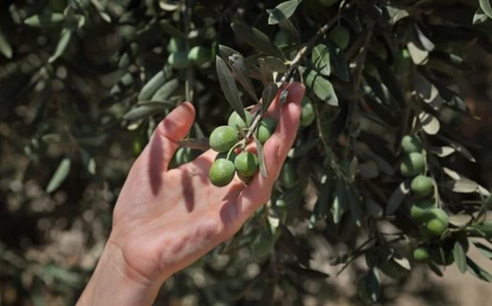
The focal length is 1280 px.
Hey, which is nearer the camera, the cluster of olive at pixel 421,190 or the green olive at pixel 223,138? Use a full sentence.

Of the cluster of olive at pixel 421,190 and the green olive at pixel 223,138, nearest the camera position is the green olive.

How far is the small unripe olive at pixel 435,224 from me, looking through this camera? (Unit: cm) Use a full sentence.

Seen from the camera, the small unripe olive at pixel 435,224 lies at a depth of 99.0 centimeters.

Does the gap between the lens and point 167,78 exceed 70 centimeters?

yes

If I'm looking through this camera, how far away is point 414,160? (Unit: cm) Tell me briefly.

Point 414,160 appears at a camera distance of 101.2 centimeters.

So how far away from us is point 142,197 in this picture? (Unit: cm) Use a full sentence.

Relative to the camera, point 142,197 sits at a depth of 101.5 centimeters.

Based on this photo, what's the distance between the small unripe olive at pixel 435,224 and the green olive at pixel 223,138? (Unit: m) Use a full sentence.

distance from the small unripe olive at pixel 435,224 to the green olive at pixel 223,138 is roughly 0.217 meters

